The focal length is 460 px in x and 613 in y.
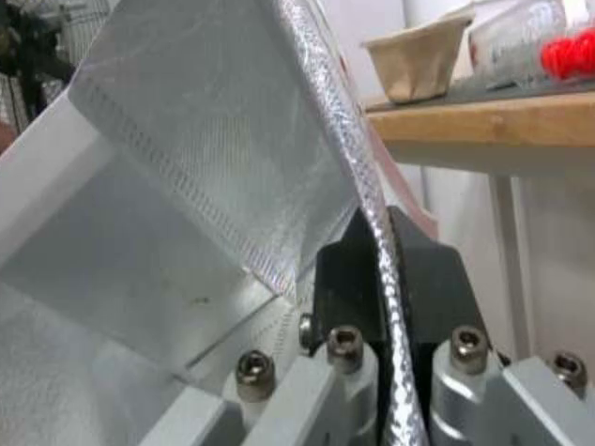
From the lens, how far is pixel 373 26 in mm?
1463

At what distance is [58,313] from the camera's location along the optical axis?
0.840 feet

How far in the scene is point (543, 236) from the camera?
112.6 centimetres

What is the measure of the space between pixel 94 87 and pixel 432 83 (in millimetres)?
406

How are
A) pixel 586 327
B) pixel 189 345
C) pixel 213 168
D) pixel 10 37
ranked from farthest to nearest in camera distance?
1. pixel 10 37
2. pixel 586 327
3. pixel 189 345
4. pixel 213 168

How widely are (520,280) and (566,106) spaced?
1006 mm

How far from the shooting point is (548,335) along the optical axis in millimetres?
1180

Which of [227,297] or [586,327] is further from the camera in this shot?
[586,327]

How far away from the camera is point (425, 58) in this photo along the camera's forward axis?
0.503 m

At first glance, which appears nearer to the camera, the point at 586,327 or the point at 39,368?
the point at 39,368

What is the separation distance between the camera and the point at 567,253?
42.08 inches

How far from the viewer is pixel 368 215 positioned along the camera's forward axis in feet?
0.393

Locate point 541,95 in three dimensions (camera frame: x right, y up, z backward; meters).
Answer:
(0.182, 0.071, -0.323)

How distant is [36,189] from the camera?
9.28 inches

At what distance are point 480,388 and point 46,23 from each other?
1588 millimetres

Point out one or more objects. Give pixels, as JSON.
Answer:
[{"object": "foil sheet", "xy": [293, 158]}]

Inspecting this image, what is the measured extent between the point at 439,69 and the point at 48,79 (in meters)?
1.285

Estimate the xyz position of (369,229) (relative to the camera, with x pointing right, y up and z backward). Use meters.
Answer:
(0.020, -0.001, -0.125)
